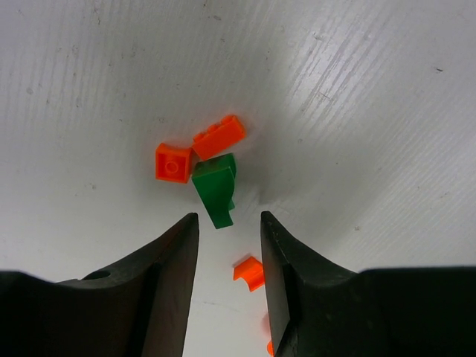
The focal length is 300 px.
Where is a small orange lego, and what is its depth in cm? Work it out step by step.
Location: (250, 269)
Edge pixels: (242, 263), (258, 287)
Span in pixels = √((258 − 242)² + (287 − 263)²) = 29 px
Physical span ≈ 1.9 cm
Distance from the camera = focal length × physical span ÷ span in pixels = 300 × 1.9 ÷ 29 = 19.7 cm
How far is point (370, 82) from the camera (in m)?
0.13
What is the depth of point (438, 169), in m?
0.14
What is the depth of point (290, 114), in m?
0.14
